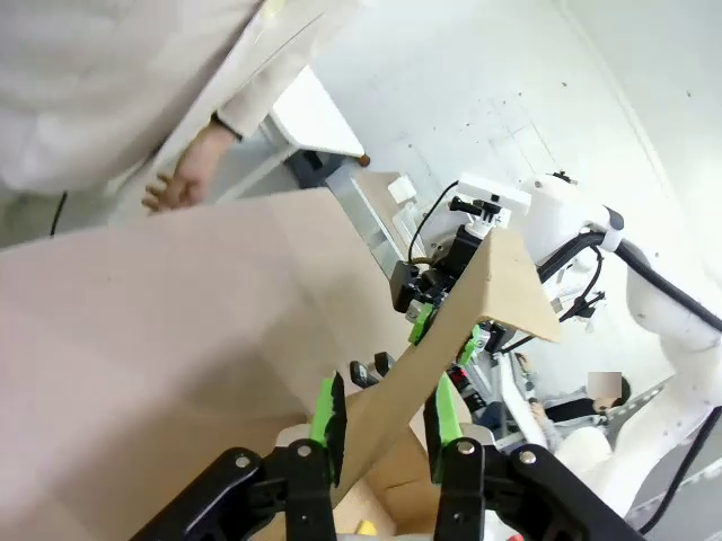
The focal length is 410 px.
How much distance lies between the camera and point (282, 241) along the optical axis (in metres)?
0.55

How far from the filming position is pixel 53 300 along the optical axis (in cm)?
23.0

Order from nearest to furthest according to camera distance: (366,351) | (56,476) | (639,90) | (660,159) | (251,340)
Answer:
(56,476), (251,340), (366,351), (639,90), (660,159)

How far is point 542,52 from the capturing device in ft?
8.25

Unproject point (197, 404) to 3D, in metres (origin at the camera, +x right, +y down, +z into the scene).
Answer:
(-0.132, 0.103, 0.303)

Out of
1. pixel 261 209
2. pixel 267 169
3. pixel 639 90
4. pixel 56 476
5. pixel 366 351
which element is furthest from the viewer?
pixel 639 90

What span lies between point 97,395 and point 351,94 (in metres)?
3.04

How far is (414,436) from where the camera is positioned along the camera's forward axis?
0.40 meters

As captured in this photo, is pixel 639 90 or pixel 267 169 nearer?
pixel 267 169

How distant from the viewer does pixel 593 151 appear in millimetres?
2649

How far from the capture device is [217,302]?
38.4 cm

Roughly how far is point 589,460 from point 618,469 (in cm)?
9.0

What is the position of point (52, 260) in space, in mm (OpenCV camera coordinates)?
(-227, -12, 241)

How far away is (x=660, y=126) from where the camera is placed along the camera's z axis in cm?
219.9

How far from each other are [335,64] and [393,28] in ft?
1.50

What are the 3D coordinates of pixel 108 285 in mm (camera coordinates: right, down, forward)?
(-199, 7, 281)

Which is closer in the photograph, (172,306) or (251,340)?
(172,306)

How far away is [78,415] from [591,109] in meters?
3.33

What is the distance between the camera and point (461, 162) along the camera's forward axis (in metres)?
2.89

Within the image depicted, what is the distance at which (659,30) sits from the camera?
5.006ft

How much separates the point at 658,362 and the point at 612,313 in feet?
2.50

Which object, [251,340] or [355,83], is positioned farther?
[355,83]

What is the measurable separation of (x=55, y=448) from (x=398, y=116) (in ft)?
9.93
